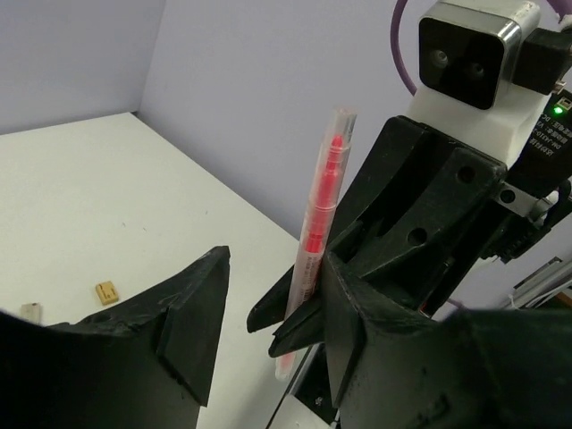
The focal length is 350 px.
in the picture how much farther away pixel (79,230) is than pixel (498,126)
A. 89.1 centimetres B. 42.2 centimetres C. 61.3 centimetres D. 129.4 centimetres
B

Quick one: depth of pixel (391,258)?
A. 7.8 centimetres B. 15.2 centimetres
B

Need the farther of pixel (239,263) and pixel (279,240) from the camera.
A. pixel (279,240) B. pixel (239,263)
A

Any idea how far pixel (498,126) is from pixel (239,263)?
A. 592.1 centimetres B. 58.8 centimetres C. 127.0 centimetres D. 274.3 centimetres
B

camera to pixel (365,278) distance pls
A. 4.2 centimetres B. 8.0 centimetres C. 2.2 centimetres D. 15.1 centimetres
D

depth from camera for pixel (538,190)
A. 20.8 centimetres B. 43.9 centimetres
A

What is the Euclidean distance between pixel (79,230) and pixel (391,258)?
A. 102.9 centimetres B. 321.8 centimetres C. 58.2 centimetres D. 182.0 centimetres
C

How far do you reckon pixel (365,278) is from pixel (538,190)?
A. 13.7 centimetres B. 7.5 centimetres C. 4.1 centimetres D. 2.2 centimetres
A

